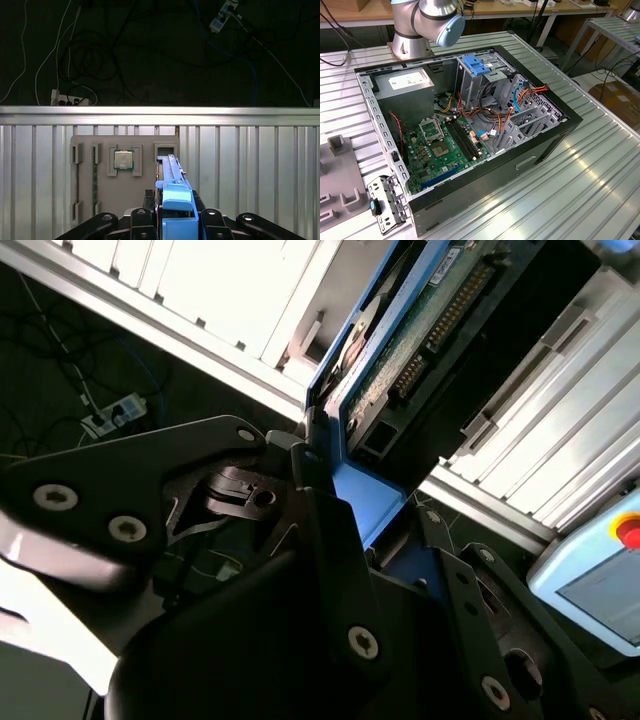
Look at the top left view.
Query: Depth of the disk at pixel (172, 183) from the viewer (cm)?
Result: 14.6 centimeters
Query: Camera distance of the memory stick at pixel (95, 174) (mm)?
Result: 368 millimeters
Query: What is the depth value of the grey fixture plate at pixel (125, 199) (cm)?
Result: 37.6 centimeters
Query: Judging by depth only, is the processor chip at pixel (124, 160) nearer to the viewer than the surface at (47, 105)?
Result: yes
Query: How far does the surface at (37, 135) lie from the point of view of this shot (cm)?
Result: 38.2 centimeters
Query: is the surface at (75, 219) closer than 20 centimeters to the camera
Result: no
